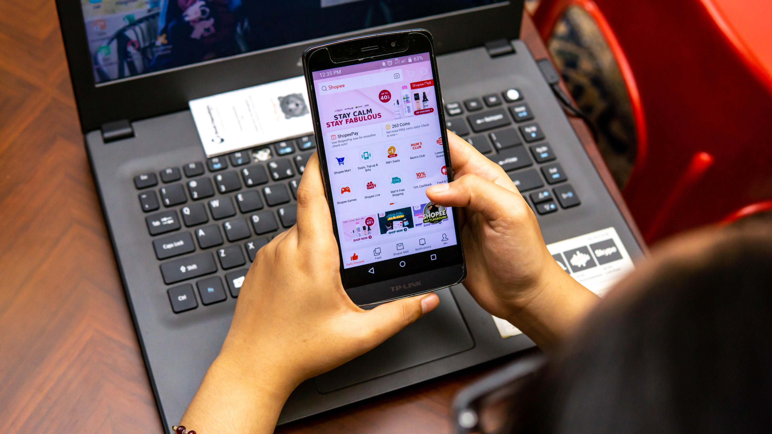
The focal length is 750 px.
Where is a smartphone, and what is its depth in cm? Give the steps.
Position in the image: (384, 163)
Edge pixels: (365, 36), (404, 295)
Size in the image = sqrt((404 - 365)**2 + (295 - 36)**2) = 262 px
Real size ~ 15.4 cm
Distance from the camera = focal length * real size / size in the image = 750 * 15.4 / 262 = 44.1 cm
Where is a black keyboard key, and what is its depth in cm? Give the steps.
Position in the image: (188, 267)
Edge pixels: (160, 273), (214, 261)
Size in the image = sqrt((214 - 160)**2 + (273 - 261)**2) = 55 px
Real size ~ 3.4 cm
Distance from the camera = focal length * real size / size in the image = 750 * 3.4 / 55 = 46.4 cm
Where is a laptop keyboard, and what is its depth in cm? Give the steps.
Position in the image: (266, 190)
Edge pixels: (149, 237), (544, 135)
Size in the image = sqrt((544 - 149)**2 + (237 - 135)**2) = 408 px
Real size ~ 26.7 cm
Distance from the camera = focal length * real size / size in the image = 750 * 26.7 / 408 = 49.1 cm
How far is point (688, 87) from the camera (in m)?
0.608
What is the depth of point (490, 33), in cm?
56.9
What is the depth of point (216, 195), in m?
0.491
